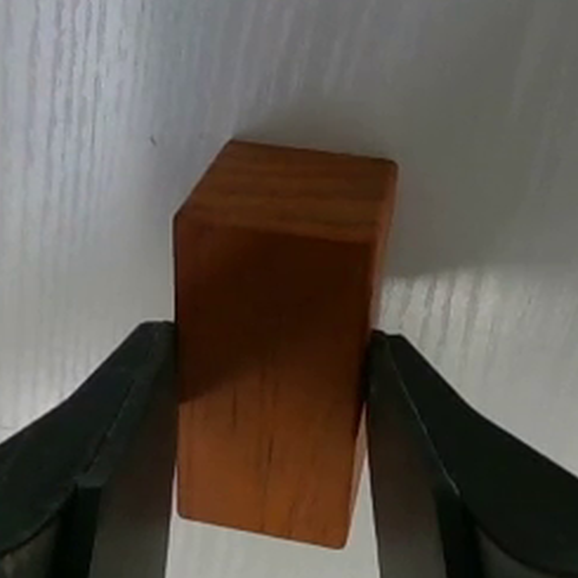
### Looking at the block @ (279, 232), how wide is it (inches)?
Best guess: 1.1 in.

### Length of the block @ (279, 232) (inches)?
Probably 2.5 in.

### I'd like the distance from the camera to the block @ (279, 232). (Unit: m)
0.125 m or so.

